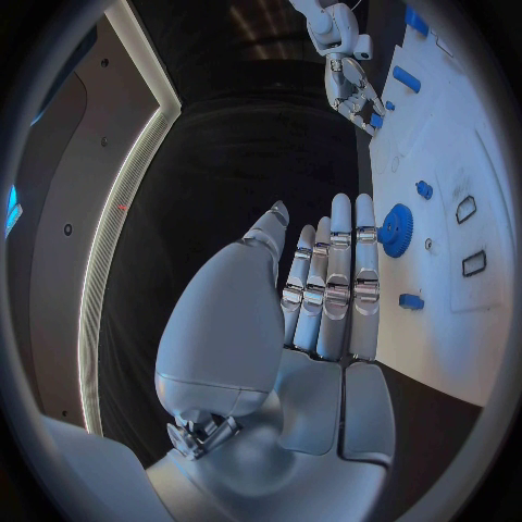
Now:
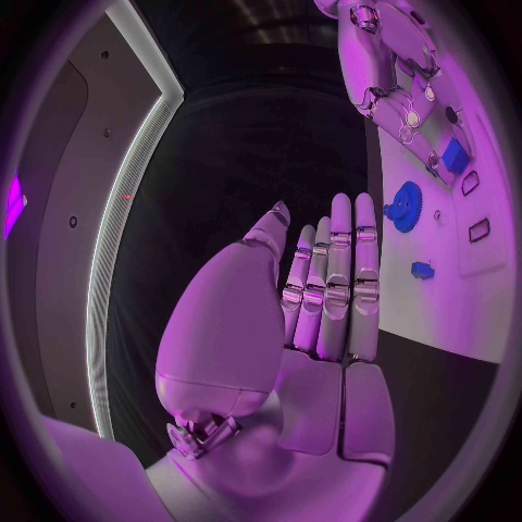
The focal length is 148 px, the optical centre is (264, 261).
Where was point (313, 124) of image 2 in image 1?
[307, 140]
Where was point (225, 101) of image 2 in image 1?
[221, 116]
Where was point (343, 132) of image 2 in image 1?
[336, 148]
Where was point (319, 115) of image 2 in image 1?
[312, 131]
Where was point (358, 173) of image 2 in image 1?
[351, 189]
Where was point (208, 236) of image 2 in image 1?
[200, 253]
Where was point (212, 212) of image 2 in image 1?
[205, 229]
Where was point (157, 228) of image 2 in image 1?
[150, 242]
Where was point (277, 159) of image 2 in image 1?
[270, 176]
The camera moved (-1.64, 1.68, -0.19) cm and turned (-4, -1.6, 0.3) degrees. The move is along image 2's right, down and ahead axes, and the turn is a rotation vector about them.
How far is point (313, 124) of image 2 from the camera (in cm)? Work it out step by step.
In image 1: (307, 140)
Lens distortion: too large to triangulate
Depth ~ 61.2 cm
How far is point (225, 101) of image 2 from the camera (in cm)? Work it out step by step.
In image 1: (221, 116)
Lens distortion: too large to triangulate
Depth ~ 79.2 cm
